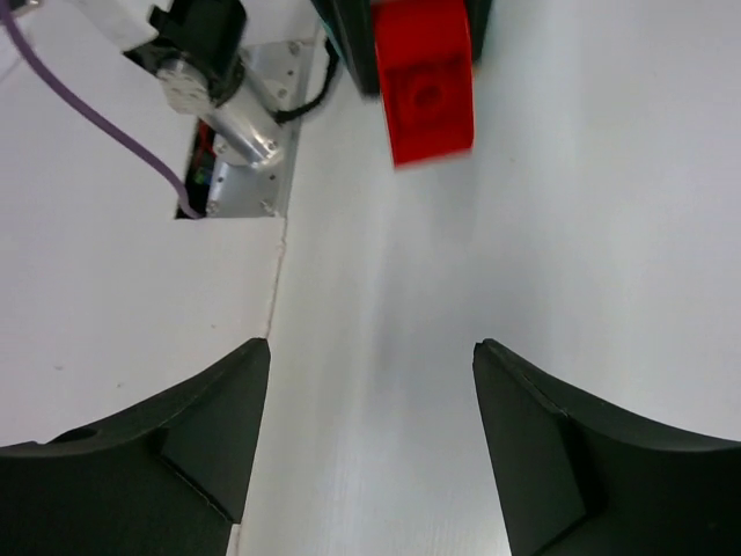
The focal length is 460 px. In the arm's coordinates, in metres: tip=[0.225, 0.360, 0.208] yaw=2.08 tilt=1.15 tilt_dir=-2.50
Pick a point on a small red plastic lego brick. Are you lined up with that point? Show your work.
Small red plastic lego brick: at (423, 39)
Going straight down, the gripper lands at: (454, 384)
Error right in the picture ≈ 0.024 m (measured parallel to the ground, though from here the point appears left of the landing spot)
Error up in the picture ≈ 0.104 m
Picture right, in the arm's axes = (cos(yaw), sin(yaw)) = (cos(2.08), sin(2.08)) = (-0.487, 0.873)
Picture up, in the arm's axes = (-sin(yaw), cos(yaw)) = (-0.873, -0.487)
Move = error right × picture right + error up × picture up = 0.024 × (-0.487, 0.873) + 0.104 × (-0.873, -0.487) = (-0.102, -0.030) m
Goal = tip + move = (0.225, 0.360) + (-0.102, -0.030) = (0.123, 0.330) m
Length of the move = √((-0.102)² + (-0.030)²) = 0.106 m
Lined up (within 0.02 m)? 0.106 ≥ 0.02, so no
